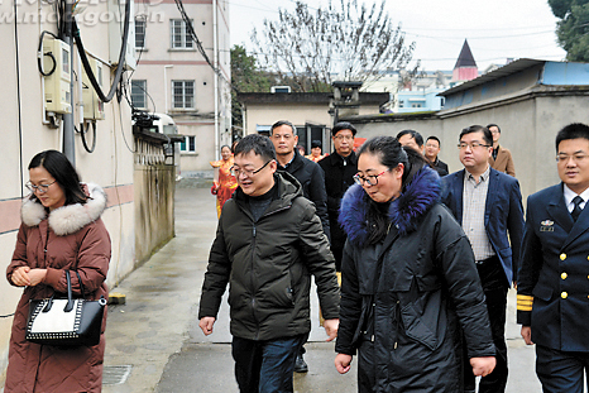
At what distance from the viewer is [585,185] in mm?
3310

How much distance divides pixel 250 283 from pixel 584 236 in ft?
5.41

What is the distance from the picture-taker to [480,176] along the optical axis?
15.1ft

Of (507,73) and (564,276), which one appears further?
(507,73)

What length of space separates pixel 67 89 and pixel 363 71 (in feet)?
79.3

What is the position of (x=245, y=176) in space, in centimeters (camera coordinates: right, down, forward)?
(-24, -10, 355)

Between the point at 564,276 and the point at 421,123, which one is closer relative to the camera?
the point at 564,276

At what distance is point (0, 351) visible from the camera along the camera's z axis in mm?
5318

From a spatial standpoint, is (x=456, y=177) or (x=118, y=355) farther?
(x=118, y=355)

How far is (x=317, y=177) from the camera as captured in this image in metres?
5.52

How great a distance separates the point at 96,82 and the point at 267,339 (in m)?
5.16

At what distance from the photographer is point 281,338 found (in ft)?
11.5

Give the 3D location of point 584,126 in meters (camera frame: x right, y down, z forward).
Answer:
(1.39, -0.33, 3.26)

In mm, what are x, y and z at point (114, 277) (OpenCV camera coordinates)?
(-2307, 1042, 9063)

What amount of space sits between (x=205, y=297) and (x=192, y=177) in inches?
1262

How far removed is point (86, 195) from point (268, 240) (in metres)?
0.97

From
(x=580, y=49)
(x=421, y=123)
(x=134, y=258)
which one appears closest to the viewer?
(x=134, y=258)

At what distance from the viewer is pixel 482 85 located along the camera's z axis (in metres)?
16.5

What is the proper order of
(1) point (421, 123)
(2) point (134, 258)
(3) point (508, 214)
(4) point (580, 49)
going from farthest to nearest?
1. (4) point (580, 49)
2. (1) point (421, 123)
3. (2) point (134, 258)
4. (3) point (508, 214)

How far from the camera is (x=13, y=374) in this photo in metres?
3.42

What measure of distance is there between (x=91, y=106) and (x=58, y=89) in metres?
1.52

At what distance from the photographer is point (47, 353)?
3426 millimetres

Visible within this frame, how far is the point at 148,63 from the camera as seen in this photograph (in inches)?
1408
